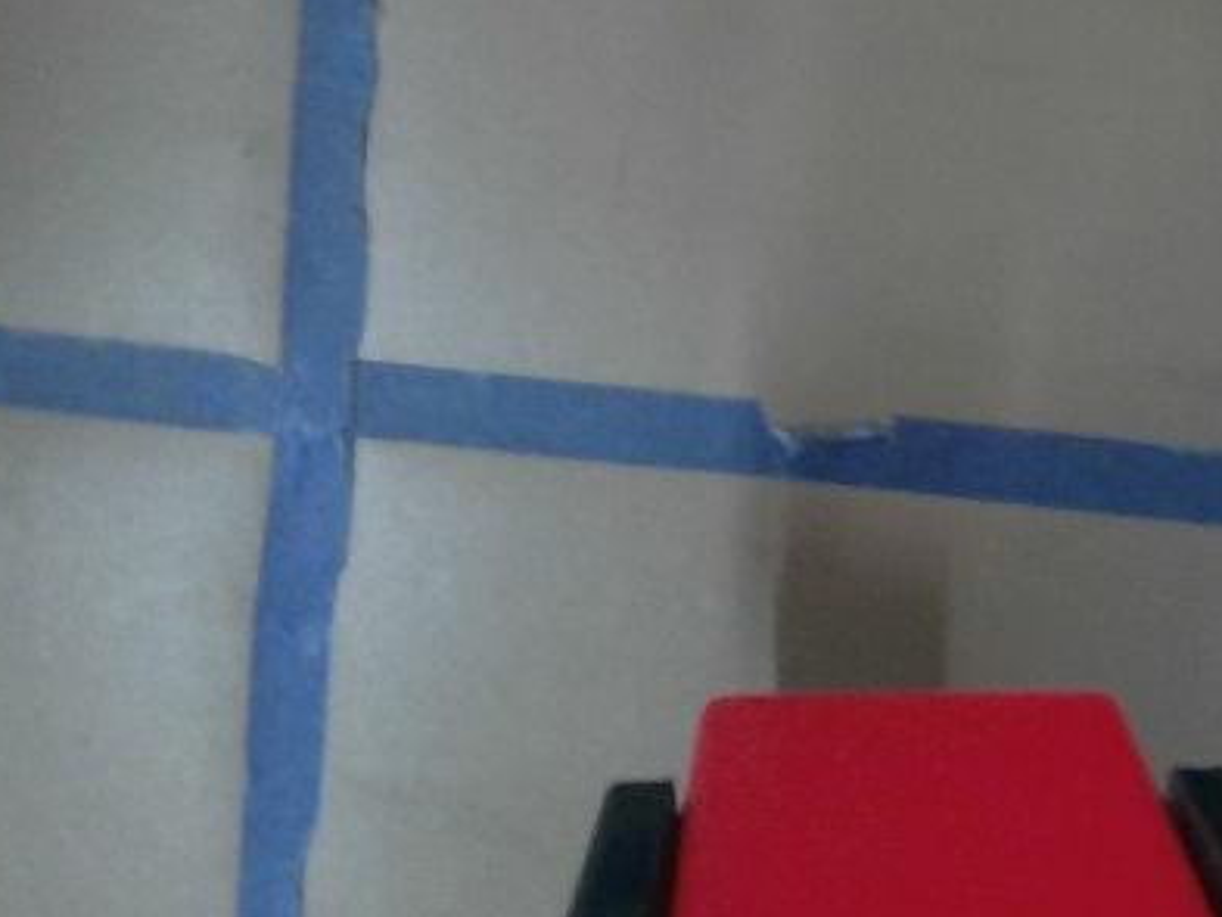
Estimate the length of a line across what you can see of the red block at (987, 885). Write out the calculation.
Actual size ≈ 4.6 cm
Edge pixels: (679, 885), (1198, 885)
Apparent size = 1198 - 679 = 519 px
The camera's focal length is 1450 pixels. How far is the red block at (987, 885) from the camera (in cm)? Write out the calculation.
Depth = focal length × actual size / apparent size = 1450 × 4.6 / 519 = 12.9 cm
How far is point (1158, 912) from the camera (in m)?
0.12
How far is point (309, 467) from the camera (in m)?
0.18
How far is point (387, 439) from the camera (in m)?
0.18
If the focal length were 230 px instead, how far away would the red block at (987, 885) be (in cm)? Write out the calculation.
Depth = focal length × actual size / apparent size = 230 × 4.6 / 519 = 2.0 cm
